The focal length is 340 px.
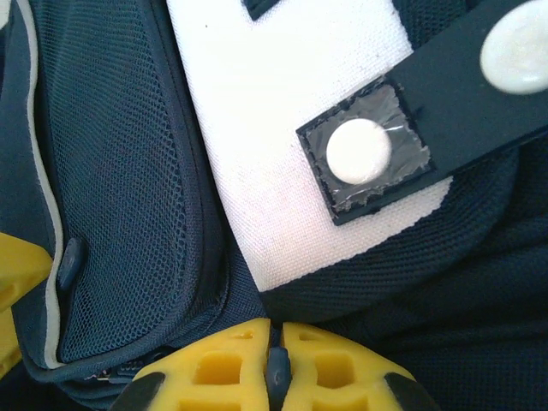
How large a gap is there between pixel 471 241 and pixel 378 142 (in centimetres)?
2.7

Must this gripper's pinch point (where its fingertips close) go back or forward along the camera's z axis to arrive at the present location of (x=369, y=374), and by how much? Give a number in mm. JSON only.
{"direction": "back", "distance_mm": 30}

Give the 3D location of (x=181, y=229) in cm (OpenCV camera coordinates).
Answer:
(-2.7, 0.6, 10.1)

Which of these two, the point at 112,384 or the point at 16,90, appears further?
the point at 16,90

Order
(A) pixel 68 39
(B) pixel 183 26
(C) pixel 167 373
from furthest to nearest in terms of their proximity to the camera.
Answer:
(A) pixel 68 39 → (B) pixel 183 26 → (C) pixel 167 373

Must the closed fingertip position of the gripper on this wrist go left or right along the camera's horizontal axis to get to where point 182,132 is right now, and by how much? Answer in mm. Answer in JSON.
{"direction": "left", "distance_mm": 28}

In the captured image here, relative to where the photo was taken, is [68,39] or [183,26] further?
[68,39]

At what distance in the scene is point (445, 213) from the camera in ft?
0.223

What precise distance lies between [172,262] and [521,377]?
90 mm

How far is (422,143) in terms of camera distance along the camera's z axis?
0.064 meters

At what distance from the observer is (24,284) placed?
0.457 feet

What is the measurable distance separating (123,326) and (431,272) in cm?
9.7

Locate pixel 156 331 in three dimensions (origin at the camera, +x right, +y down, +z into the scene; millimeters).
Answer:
(-36, 38, 103)

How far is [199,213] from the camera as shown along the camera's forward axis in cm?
10.0

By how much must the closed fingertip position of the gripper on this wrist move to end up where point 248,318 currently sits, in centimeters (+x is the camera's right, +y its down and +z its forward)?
(-0.8, -0.1, 1.1)

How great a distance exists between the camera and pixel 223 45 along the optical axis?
0.095m

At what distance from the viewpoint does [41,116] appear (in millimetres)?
155

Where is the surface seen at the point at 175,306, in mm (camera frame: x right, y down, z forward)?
(-29, 29, 100)

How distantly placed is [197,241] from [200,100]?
0.136 feet

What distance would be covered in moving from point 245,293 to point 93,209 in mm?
70

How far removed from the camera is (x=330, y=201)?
0.253 ft

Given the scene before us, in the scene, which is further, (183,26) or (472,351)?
(183,26)

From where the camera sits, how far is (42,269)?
145mm

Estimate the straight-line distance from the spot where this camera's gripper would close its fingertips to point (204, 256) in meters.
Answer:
0.031

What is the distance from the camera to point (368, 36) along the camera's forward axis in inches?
2.92

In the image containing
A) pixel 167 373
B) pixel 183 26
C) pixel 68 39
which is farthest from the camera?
pixel 68 39
